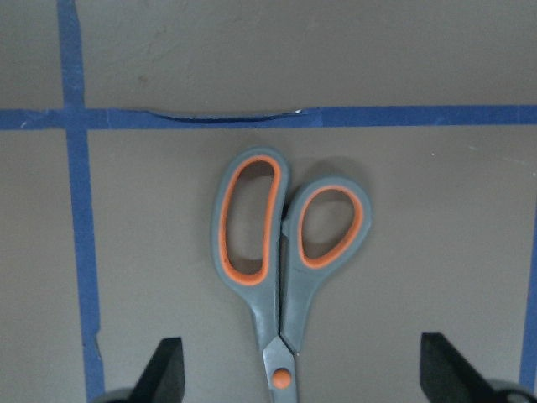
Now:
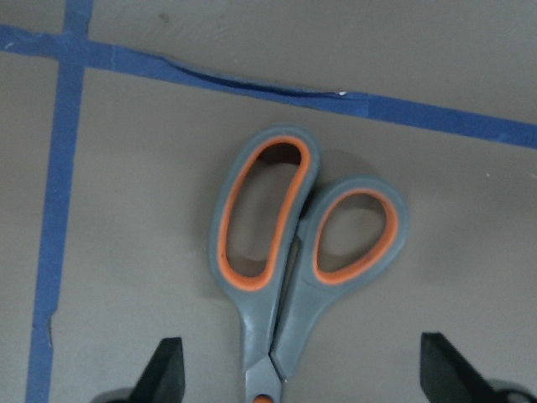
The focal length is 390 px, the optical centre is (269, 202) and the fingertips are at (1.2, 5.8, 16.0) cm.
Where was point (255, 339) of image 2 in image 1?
[265, 323]
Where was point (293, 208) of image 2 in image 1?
[274, 213]
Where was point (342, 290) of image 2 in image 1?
[328, 271]
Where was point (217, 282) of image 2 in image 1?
[225, 283]
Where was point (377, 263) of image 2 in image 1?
[353, 243]
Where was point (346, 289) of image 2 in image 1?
[331, 269]
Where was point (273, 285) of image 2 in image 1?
[271, 276]
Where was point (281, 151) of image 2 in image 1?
[258, 168]
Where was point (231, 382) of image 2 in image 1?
[252, 363]
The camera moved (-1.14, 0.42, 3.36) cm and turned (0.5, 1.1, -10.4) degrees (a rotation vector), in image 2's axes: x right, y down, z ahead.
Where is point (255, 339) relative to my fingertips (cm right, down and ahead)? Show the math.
In image 1: (265, 323)
Lens distortion: small
Without the rotation = (265, 323) rotated by (-0.5, -1.1, 10.4) degrees = (235, 323)
Shift in x = 235 - 255 = -20 px
Pixels from centre = 235 - 269 = -34 px
Depth = (focal length · move right - pixels from centre · move ahead) / shift = (390 · (-1.14) - (-34) · 3.36) / (-20) = (-444.6 - (-114.24)) / (-20) = -330.36 / (-20) = 16.5 cm
Right of the camera = (x - centre x) · depth / focal length = (255 - 269) · 16.5 / 390 = -0.6 cm
Down from the camera = (y - centre y) · depth / focal length = (339 - 202) · 16.5 / 390 = 5.8 cm
From the fingertips = (right, down, depth) - fingertips = (-0.6, 5.8, 16.5) - (1.2, 5.8, 16.0) = (-1.8, 0.0, 0.5) cm
Is that point where the fingertips would close? maybe
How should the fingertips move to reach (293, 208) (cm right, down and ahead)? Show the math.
In image 1: (274, 213)
Lens distortion: small
Without the rotation = (274, 213) rotated by (-0.5, -1.1, 10.4) degrees = (264, 216)
Shift in x = 264 - 293 = -29 px
Pixels from centre = 264 - 269 = -5 px
Depth = (focal length · move right - pixels from centre · move ahead) / shift = (390 · (-1.14) - (-5) · 3.36) / (-29) = (-444.6 - (-16.8)) / (-29) = -427.8 / (-29) = 14.8 cm
Right of the camera = (x - centre x) · depth / focal length = (293 - 269) · 14.8 / 390 = 0.9 cm
Down from the camera = (y - centre y) · depth / focal length = (208 - 202) · 14.8 / 390 = 0.2 cm
From the fingertips = (right, down, depth) - fingertips = (0.9, 0.2, 14.8) - (1.2, 5.8, 16.0) = (-0.3, -5.6, -1.2) cm
Is that point where the fingertips would close? no
